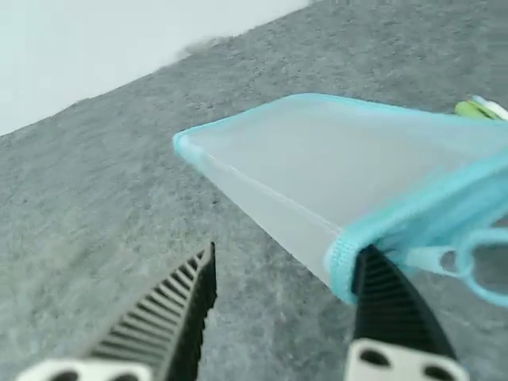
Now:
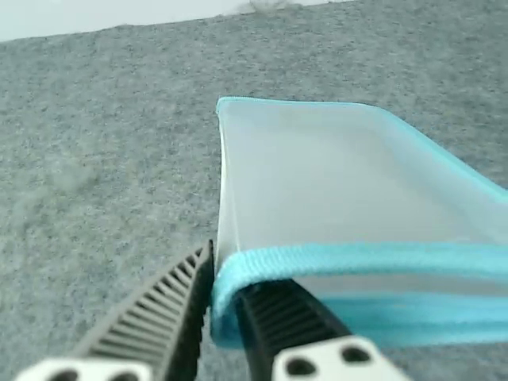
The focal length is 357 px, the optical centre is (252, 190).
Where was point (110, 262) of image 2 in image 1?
hidden
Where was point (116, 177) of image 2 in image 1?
[102, 245]
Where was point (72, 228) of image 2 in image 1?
[75, 302]
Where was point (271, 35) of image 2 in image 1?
[212, 72]
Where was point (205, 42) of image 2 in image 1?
[156, 95]
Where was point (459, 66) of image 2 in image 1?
[383, 52]
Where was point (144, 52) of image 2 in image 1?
[102, 122]
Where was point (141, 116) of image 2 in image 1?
[113, 181]
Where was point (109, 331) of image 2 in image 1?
on the gripper
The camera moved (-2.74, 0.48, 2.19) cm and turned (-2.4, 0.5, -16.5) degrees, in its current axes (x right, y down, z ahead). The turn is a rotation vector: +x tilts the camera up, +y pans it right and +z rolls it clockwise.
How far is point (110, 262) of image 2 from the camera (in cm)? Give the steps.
Same point in image 1: hidden, so can't triangulate
Estimated depth ≈ 22.9 cm
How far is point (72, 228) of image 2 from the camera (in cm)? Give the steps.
Same point in image 1: (75, 302)
Lens distortion: small
Without the rotation = (75, 302) rotated by (2.4, -0.5, 16.5) degrees = (50, 232)
Parallax in x = 50 - 72 = -22 px
Pixels from centre = 50 - 252 = -202 px
Depth = (focal length × move right - pixels from centre × move ahead) / parallax = (357 × (-2.74) - (-202) × 2.19) / (-22) = (-978.18 - (-442.38)) / (-22) = -535.8 / (-22) = 24.4 cm
